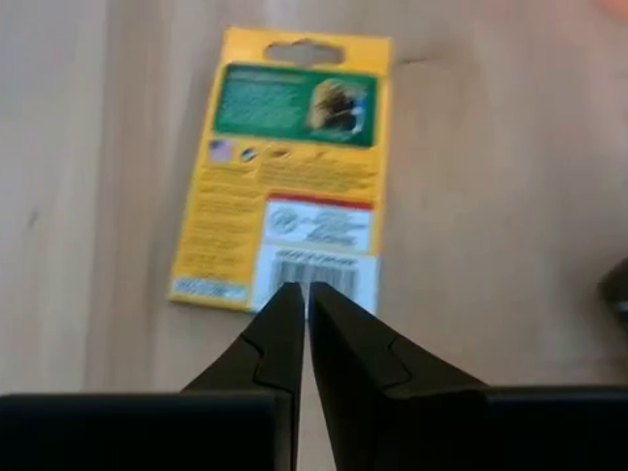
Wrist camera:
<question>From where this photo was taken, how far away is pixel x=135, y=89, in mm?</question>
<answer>182 millimeters</answer>
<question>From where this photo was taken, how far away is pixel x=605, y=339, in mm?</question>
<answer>153 millimeters</answer>
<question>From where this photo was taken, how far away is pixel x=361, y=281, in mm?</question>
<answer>150 millimeters</answer>
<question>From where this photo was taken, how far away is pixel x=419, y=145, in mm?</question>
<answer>175 millimeters</answer>
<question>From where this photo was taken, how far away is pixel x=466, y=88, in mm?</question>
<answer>183 millimeters</answer>
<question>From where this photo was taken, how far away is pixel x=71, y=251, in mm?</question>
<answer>160 millimeters</answer>
